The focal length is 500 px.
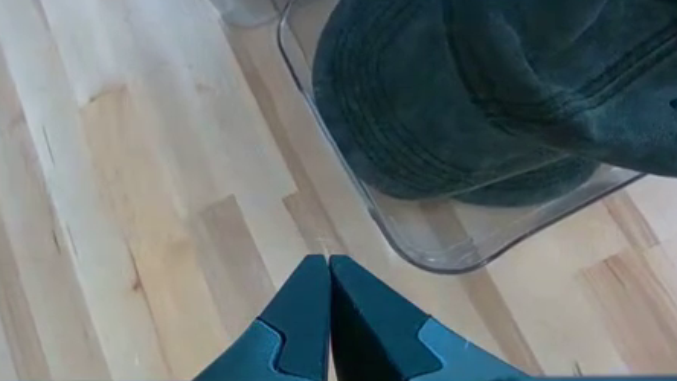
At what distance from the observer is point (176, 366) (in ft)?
1.09

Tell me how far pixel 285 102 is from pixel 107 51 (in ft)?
0.52

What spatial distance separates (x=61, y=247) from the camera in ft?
1.18

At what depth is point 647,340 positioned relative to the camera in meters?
0.32

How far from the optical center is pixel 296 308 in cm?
7.7

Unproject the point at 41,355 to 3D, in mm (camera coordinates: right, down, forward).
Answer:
(-219, 122, 343)

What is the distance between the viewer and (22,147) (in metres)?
0.38

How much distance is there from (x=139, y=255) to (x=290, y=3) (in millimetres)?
223

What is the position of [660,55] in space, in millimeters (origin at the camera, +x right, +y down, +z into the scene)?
(145, -61, 239)

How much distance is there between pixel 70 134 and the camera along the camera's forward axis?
379 millimetres

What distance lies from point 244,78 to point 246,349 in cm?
33.4

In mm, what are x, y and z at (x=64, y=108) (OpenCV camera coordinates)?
(-223, -67, 384)

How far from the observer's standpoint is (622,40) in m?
0.24

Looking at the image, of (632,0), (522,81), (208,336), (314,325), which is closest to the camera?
(314,325)

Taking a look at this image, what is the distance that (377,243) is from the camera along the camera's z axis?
1.116ft

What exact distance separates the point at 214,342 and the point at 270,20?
0.24 metres

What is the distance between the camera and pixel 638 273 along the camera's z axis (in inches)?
12.73

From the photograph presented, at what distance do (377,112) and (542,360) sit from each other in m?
0.19

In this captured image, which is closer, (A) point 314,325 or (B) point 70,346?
(A) point 314,325

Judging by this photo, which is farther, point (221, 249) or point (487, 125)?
point (221, 249)

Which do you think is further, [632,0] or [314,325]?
[632,0]

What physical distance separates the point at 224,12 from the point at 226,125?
95mm

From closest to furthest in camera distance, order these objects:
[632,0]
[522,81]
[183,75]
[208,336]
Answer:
[522,81] < [632,0] < [208,336] < [183,75]
